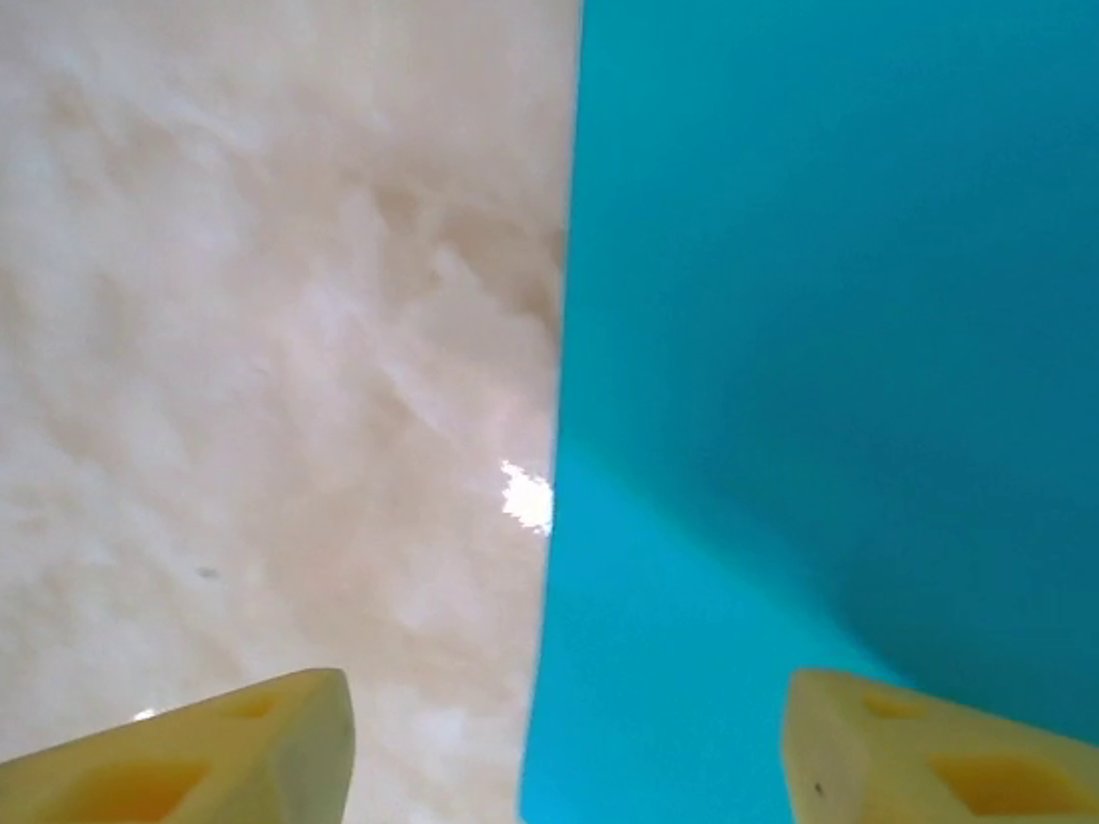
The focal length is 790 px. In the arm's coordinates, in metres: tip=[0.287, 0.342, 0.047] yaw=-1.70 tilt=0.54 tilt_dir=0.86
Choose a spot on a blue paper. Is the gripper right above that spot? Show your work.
Blue paper: pixel (880, 396)
Where the gripper would land: (676, 590)
Offset right in the picture ≈ 0.029 m
Offset up in the picture ≈ 0.034 m
Picture right, in the arm's axes = (cos(yaw), sin(yaw)) = (cos(-1.70), sin(-1.70)) = (-0.129, -0.992)
Picture up, in the arm's axes = (-sin(yaw), cos(yaw)) = (0.992, -0.129)
Move = offset right × picture right + offset up × picture up = 0.029 × (-0.129, -0.992) + 0.034 × (0.992, -0.129) = (0.030, -0.033) m
Target = tip + move = (0.287, 0.342) + (0.030, -0.033) = (0.317, 0.309) m
Distance to move = √(0.030² + (-0.033)²) = 0.045 m
Lined up (within 0.02 m)? 0.045 ≥ 0.02, so no
